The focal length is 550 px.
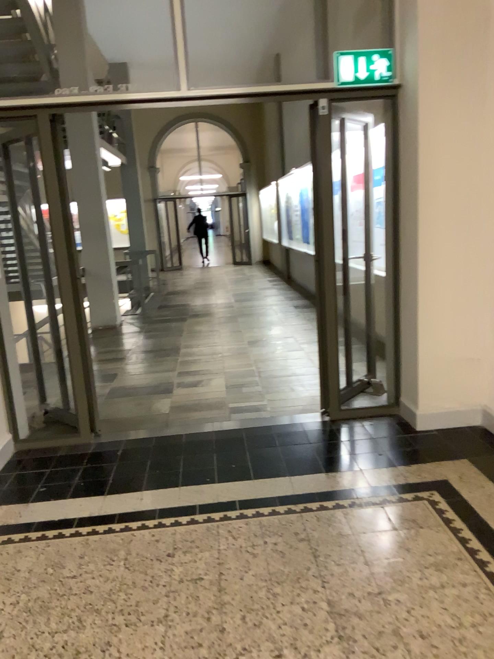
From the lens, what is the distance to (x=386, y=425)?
3613 millimetres

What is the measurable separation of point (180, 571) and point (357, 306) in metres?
2.42

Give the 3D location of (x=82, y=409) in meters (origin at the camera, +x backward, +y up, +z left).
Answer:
(-3.67, -0.55, 1.11)

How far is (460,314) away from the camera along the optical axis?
343 cm

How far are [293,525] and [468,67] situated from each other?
273 cm

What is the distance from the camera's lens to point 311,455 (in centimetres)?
325

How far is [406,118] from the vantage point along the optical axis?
3201mm

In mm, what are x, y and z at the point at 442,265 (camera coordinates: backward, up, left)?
(-3352, 383, -1195)

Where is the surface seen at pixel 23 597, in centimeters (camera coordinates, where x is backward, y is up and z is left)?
(-217, -107, 89)

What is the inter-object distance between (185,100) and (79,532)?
8.33 ft

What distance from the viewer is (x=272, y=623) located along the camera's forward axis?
6.38 feet

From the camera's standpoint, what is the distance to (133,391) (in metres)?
4.67

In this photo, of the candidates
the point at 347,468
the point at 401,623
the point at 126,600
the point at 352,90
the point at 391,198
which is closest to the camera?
the point at 401,623

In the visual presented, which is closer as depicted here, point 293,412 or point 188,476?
point 188,476

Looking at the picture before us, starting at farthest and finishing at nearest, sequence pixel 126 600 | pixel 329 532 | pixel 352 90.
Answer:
pixel 352 90 → pixel 329 532 → pixel 126 600

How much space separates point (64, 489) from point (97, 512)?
1.25 ft

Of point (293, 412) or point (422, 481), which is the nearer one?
point (422, 481)

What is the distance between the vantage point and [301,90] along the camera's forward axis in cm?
341

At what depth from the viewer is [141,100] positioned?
3332 mm

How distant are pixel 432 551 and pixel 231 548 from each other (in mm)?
852

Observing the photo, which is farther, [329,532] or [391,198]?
[391,198]

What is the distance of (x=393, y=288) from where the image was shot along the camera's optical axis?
3.90m

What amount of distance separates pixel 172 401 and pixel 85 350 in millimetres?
1006
